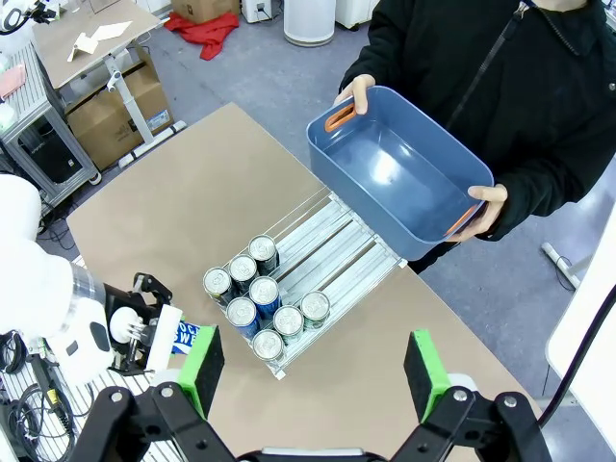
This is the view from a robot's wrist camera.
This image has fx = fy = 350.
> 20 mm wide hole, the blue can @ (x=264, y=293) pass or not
no
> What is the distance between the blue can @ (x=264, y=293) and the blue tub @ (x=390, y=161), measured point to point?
about 339 mm
